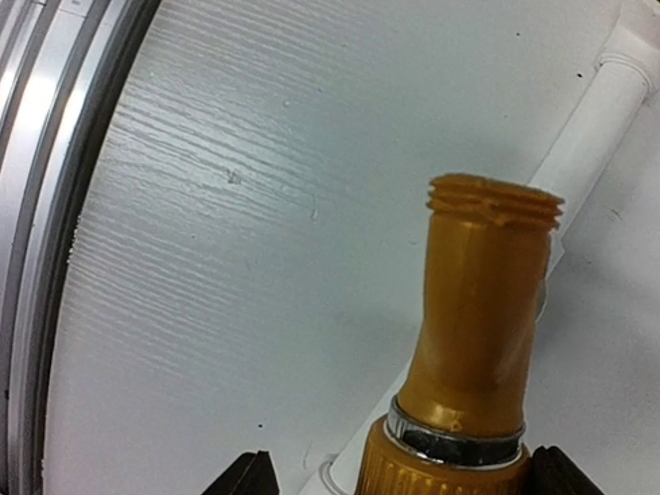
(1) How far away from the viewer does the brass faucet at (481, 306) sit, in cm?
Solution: 7.5 cm
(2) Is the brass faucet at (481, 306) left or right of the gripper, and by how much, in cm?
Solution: 1.1 cm right
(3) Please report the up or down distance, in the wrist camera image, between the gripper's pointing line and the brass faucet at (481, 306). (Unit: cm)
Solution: 4.4 cm up
